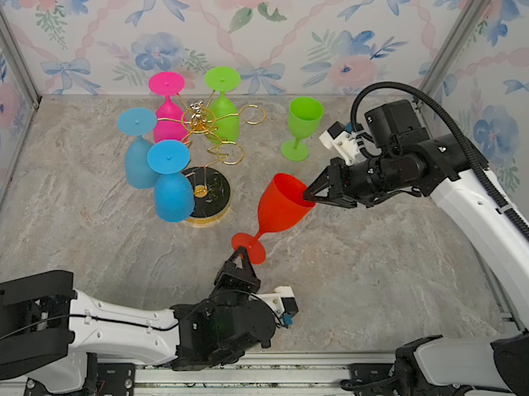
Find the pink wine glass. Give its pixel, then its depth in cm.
(171, 123), 77.5 cm
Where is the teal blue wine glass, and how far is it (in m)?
(138, 122), 0.773 m
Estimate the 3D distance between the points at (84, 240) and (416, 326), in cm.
73.7
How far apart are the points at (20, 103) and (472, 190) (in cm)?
114.6
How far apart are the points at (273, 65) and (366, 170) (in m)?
0.619
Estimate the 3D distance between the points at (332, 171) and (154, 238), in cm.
46.4
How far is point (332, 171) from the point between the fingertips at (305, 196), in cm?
8.2
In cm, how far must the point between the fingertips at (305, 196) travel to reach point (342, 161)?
10.7
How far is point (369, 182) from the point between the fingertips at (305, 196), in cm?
13.5
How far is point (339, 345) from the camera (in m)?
0.805
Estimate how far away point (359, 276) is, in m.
0.896
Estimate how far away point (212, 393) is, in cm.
75.3
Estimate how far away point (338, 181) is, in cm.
63.6
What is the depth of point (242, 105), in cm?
123.1
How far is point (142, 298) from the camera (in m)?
0.861
